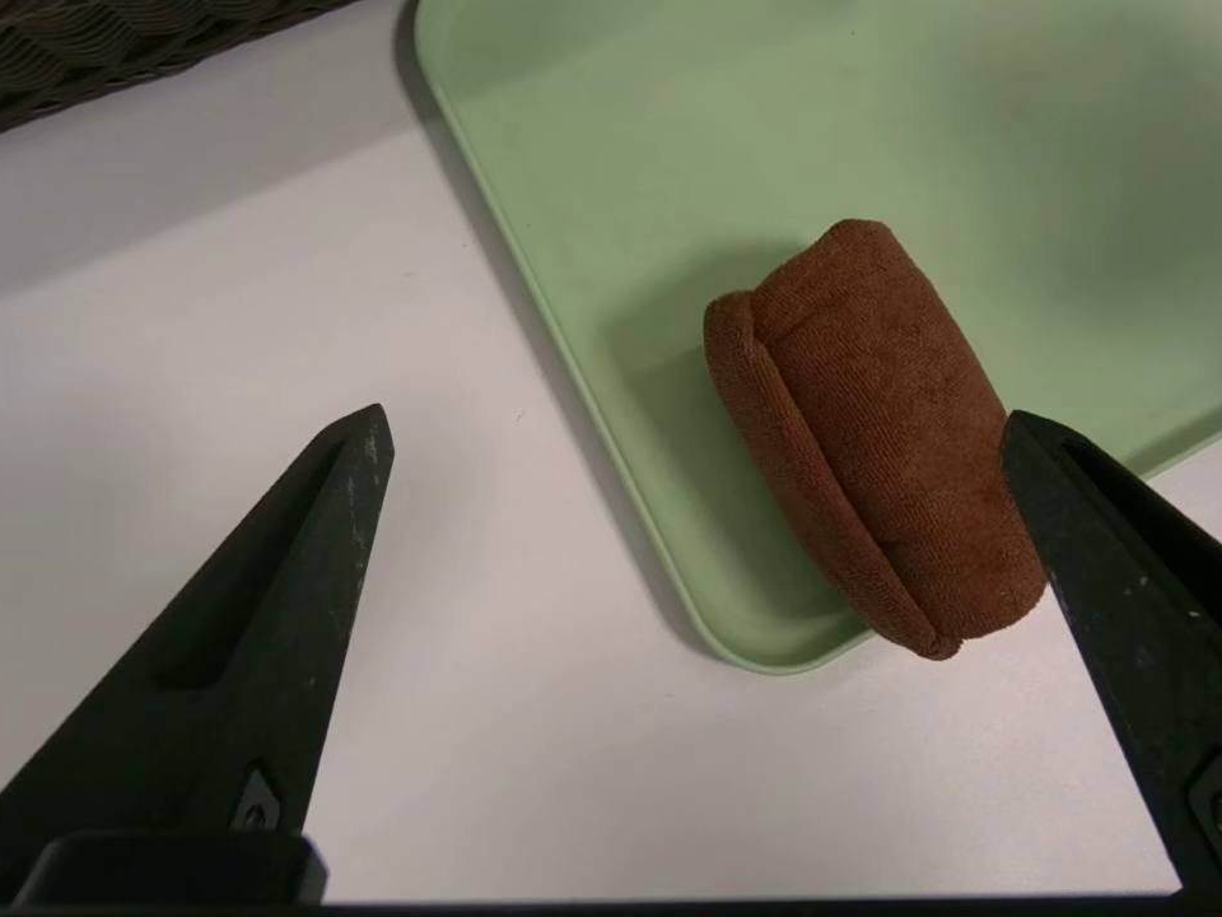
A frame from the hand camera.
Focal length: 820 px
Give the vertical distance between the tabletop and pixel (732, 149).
around 0 millimetres
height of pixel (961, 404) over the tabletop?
around 61 millimetres
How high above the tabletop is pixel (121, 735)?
around 204 millimetres
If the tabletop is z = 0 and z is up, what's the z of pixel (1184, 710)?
around 204 millimetres
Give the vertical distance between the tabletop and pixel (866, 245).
around 58 millimetres
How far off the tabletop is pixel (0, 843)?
around 211 millimetres
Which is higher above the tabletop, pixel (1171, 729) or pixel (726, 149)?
pixel (1171, 729)
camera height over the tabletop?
around 280 millimetres
